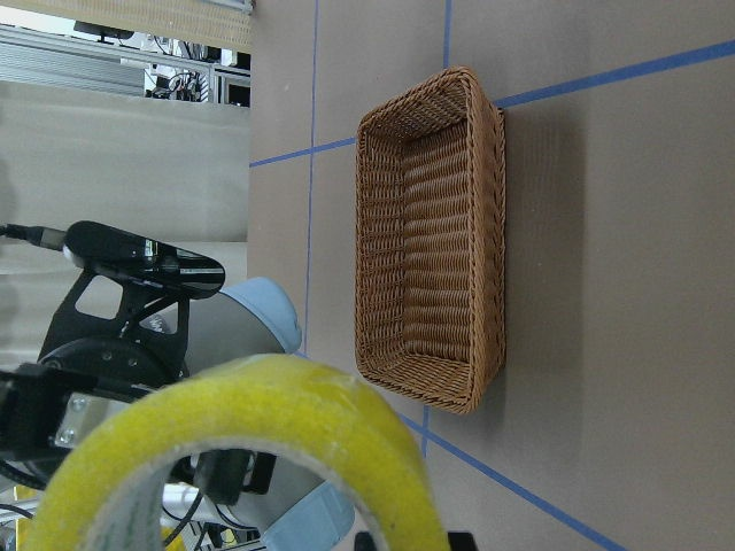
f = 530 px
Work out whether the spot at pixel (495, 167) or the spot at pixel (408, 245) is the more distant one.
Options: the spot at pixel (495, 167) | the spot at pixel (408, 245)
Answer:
the spot at pixel (408, 245)
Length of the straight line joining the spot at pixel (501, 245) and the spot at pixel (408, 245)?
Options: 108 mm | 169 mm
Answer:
169 mm
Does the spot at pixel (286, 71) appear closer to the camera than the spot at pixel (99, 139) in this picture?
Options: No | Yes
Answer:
Yes
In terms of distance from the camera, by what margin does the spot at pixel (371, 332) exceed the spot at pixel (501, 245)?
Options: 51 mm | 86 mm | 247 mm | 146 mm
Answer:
146 mm
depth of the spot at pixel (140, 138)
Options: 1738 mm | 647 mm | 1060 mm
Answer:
1738 mm
